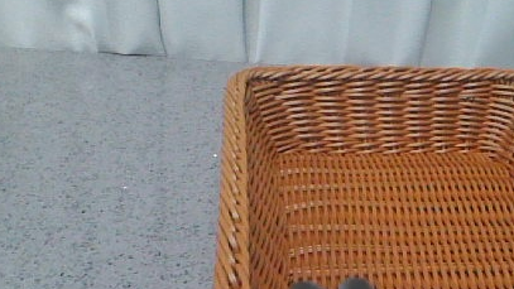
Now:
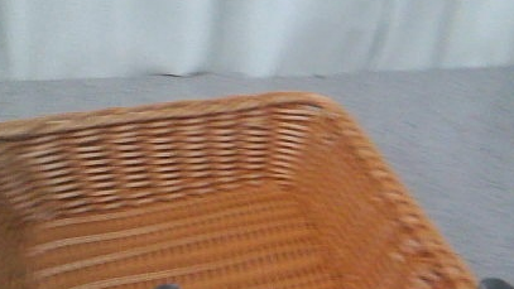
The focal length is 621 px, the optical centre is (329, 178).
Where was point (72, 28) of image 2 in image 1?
[307, 18]
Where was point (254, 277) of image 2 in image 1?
[467, 220]
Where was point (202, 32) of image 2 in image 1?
[415, 31]
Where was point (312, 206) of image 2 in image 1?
out of view
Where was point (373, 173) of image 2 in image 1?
out of view
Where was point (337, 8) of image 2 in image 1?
out of view
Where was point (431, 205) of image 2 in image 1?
out of view
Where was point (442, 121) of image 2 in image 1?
out of view
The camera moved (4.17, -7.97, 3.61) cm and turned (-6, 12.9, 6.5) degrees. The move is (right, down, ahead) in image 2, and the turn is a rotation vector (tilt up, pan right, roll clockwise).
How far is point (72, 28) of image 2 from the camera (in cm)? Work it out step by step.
Same point in image 1: (307, 18)
Lens distortion: small
Corrected for the turn = (307, 18) rotated by (6, -12.9, -6.5) degrees = (137, -49)
Disparity in y = -49 - 28 = -77 px
Pixels from centre = -49 - 178 = -227 px
Depth = (focal length * move down - pixels from centre * move ahead) / disparity = (621 * (-7.97) - (-227) * 3.61) / (-77) = (-4949.37 - (-819.47)) / (-77) = -4129.9 / (-77) = 53.6 cm
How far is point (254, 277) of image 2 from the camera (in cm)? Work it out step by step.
Same point in image 1: (467, 220)
Lens distortion: small
Corrected for the turn = (467, 220) rotated by (6, -12.9, -6.5) degrees = (325, 147)
Disparity in y = 147 - 277 = -130 px
Pixels from centre = 147 - 178 = -31 px
Depth = (focal length * move down - pixels from centre * move ahead) / disparity = (621 * (-7.97) - (-31) * 3.61) / (-130) = (-4949.37 - (-111.91)) / (-130) = -4837.46 / (-130) = 37.2 cm
